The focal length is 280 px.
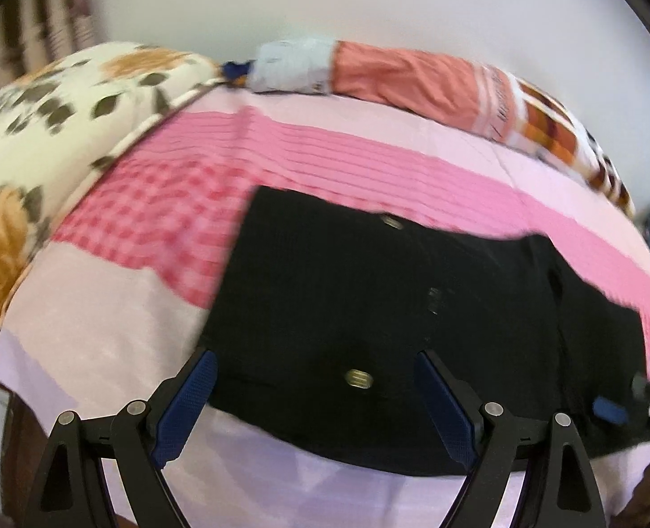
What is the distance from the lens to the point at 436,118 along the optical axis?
1.347ft

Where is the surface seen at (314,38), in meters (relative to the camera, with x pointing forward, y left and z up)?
(0.428, 0.016, 0.467)

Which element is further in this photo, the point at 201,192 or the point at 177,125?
the point at 177,125

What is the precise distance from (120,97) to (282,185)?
0.298 metres

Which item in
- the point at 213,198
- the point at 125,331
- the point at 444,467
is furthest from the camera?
the point at 213,198

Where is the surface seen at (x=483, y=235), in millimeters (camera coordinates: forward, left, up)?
(257, -168, 31)

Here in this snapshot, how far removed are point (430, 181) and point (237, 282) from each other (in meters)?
0.252

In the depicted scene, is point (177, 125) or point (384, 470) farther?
point (177, 125)

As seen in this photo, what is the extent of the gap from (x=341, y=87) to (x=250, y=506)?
1.823ft

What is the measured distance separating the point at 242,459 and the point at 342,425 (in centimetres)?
6.4

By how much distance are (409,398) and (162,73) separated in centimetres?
52.7

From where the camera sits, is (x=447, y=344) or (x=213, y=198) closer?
(x=447, y=344)

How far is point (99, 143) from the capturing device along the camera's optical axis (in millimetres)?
244

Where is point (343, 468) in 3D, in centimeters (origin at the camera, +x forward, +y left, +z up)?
(13.0, -1.3, -12.1)

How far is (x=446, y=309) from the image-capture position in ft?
0.560

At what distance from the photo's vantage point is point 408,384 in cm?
14.7

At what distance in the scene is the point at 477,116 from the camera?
15.06 inches

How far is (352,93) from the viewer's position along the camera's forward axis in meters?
0.427

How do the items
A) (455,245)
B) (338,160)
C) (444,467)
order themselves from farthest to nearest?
(338,160)
(455,245)
(444,467)

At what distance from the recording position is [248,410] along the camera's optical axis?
127mm

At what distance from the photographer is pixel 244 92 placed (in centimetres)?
41.4

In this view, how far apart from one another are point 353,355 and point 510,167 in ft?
1.387

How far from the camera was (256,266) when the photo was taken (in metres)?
0.159
